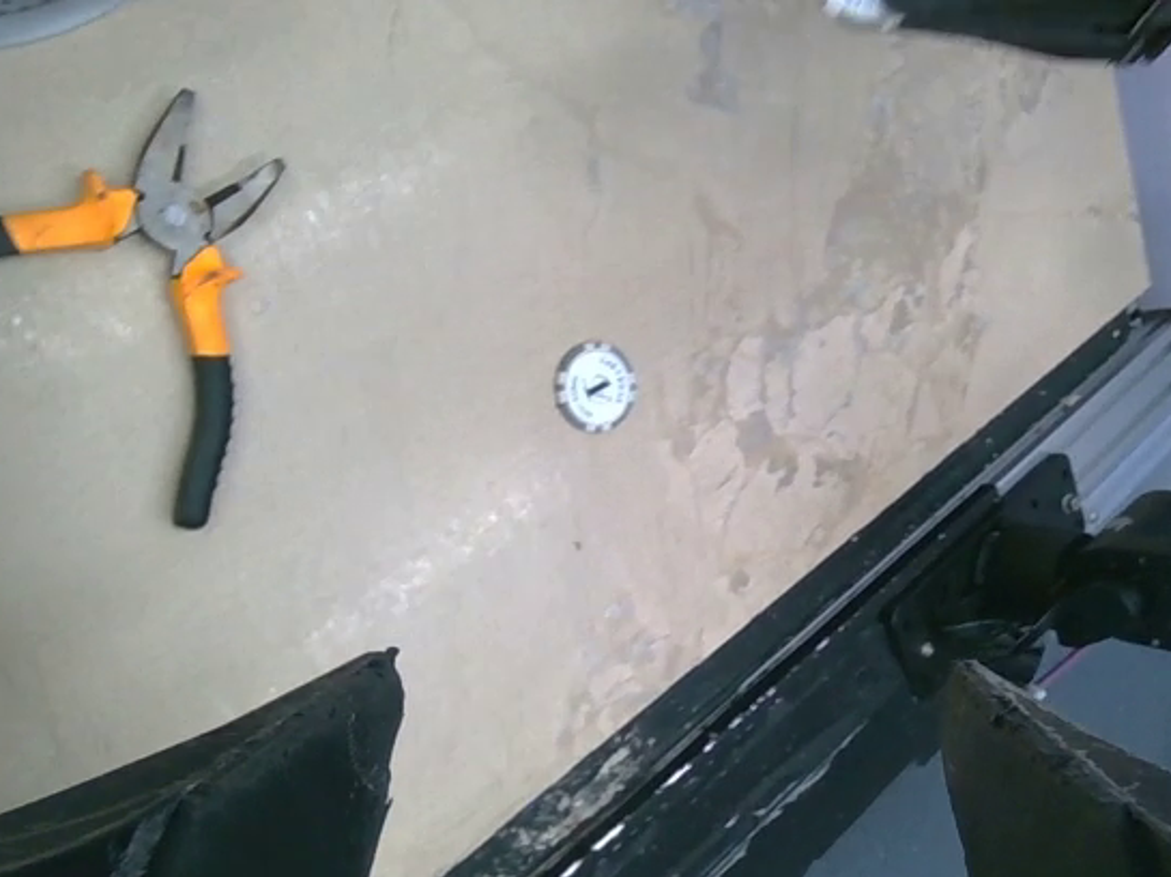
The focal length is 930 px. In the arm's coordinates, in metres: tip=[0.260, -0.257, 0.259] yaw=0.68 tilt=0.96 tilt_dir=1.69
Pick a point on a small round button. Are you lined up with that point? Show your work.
Small round button: at (596, 387)
Spot straight below the gripper: (294, 546)
Gap right in the picture ≈ 0.127 m
Gap up in the picture ≈ 0.065 m
Picture right, in the arm's axes = (cos(yaw), sin(yaw)) = (cos(0.68), sin(0.68)) = (0.778, 0.629)
Picture up, in the arm's axes = (-sin(yaw), cos(yaw)) = (-0.629, 0.778)
Move = gap right × picture right + gap up × picture up = 0.127 × (0.778, 0.629) + 0.065 × (-0.629, 0.778) = (0.058, 0.130) m
New position = tip + move = (0.260, -0.257) + (0.058, 0.130) = (0.318, -0.127) m
Distance to move = √(0.058² + 0.130²) = 0.142 m
Lined up (within 0.02 m)? 0.142 ≥ 0.02, so no
